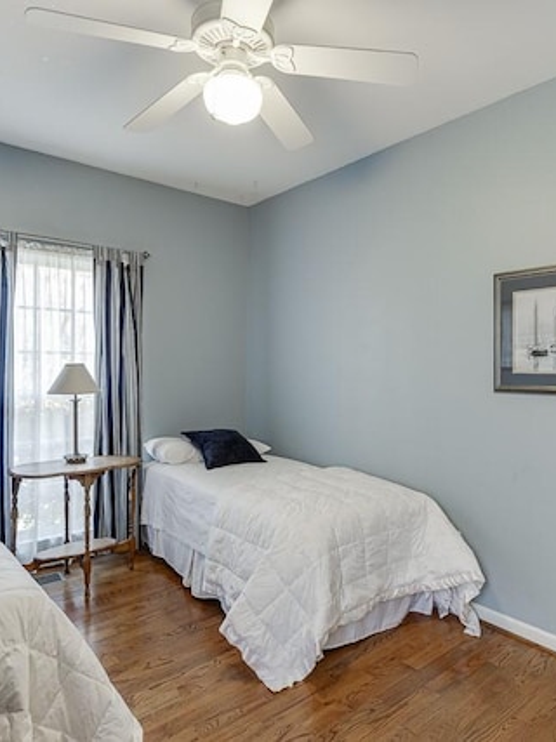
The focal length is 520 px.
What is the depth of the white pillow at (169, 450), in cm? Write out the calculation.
Edge pixels: (144, 451), (198, 450)
Physical span ≈ 38.0 cm
Span in pixels = √((198 − 144)² + (451 − 450)²) = 54 px
Depth = focal length × physical span ÷ span in pixels = 520 × 38.0 ÷ 54 = 365.9 cm
